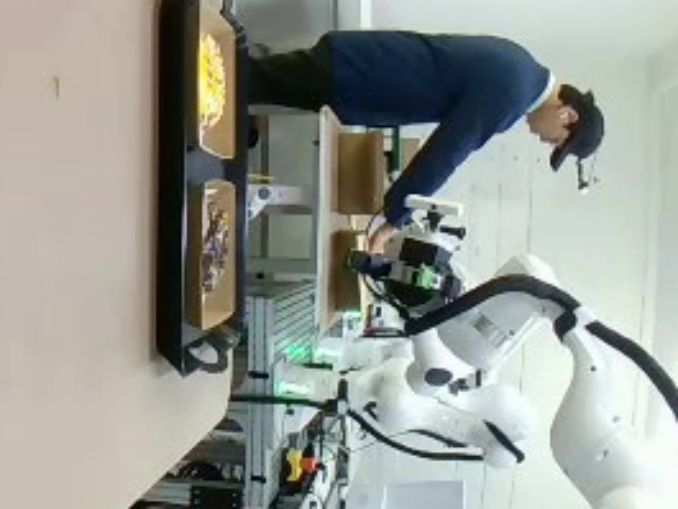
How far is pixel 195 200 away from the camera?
88.4 centimetres

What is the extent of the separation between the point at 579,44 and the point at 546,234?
1016 millimetres

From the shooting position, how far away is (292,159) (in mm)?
2841

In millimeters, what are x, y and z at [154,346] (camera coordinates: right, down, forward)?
(-171, 85, 848)

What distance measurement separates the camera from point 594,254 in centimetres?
484.4

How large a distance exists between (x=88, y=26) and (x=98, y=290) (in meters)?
0.204

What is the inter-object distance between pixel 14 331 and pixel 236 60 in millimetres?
551

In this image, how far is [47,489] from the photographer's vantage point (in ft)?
1.971

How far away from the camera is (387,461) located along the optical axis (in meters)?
2.852

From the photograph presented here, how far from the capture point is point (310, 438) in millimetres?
2817

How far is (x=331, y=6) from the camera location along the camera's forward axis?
4.101m

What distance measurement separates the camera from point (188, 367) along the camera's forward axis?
887 mm

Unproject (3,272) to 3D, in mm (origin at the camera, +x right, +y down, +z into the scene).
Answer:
(-202, 8, 537)

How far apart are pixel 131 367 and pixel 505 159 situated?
424.5 centimetres

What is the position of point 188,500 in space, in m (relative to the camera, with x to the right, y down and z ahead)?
(-0.437, 0.722, 2.637)

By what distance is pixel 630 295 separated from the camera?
4.843 meters
